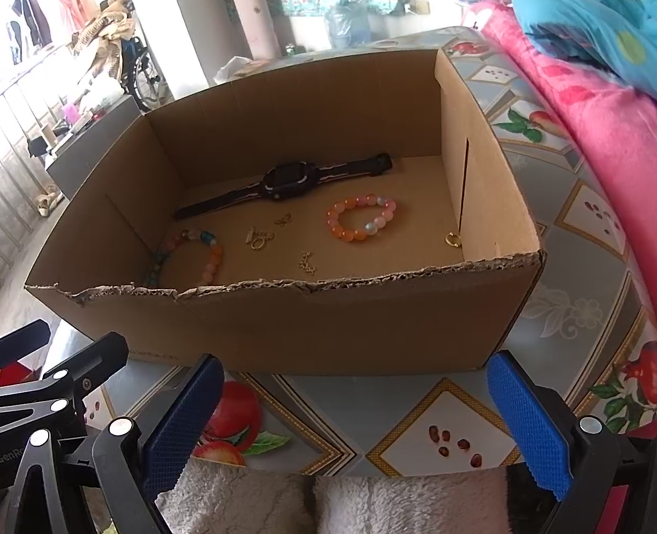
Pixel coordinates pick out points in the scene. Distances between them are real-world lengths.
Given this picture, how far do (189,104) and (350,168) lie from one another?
0.585ft

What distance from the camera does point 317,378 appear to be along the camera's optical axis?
205 mm

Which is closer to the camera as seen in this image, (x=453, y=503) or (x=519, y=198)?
(x=519, y=198)

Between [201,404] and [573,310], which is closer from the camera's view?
[201,404]

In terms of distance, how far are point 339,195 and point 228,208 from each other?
0.117 m

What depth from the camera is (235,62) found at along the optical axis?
1.667m

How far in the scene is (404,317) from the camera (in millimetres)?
124

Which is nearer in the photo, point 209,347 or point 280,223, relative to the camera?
point 209,347

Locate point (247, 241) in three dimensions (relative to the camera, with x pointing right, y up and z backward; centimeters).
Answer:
(-7.3, 2.3, -28.8)

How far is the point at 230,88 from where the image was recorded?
26.7cm

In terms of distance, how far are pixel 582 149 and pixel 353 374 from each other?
1.115ft

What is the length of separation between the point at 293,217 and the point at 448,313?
20.2 cm

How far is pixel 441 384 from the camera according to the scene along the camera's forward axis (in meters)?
0.183

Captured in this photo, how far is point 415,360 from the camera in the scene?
0.167 meters

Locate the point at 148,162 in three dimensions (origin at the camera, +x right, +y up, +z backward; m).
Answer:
(-0.194, 0.110, -0.302)

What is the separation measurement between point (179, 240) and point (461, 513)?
13.21 inches

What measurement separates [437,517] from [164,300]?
0.196m

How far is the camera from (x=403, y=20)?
1650 millimetres

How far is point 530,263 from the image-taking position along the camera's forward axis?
0.091 m

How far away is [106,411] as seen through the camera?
0.724 feet

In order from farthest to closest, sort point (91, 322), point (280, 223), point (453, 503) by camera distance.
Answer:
point (280, 223) → point (91, 322) → point (453, 503)

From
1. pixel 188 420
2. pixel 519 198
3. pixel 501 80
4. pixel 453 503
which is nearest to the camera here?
pixel 188 420

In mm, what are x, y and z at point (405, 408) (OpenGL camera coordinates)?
(44, -85, -180)
